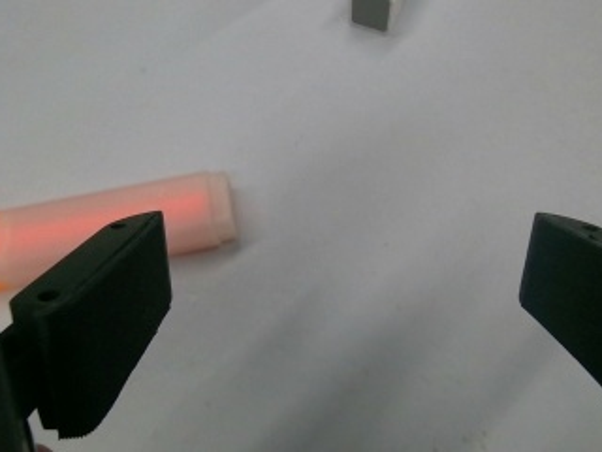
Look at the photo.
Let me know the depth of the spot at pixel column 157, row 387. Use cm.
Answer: 13.1 cm
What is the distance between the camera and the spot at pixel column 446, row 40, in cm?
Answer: 17.8 cm
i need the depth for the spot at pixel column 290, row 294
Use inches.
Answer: 5.5 in
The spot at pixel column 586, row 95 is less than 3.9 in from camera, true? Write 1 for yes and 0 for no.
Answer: 0
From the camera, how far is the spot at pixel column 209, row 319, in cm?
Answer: 13.8 cm
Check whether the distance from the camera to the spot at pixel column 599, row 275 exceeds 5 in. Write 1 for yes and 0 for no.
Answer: 0
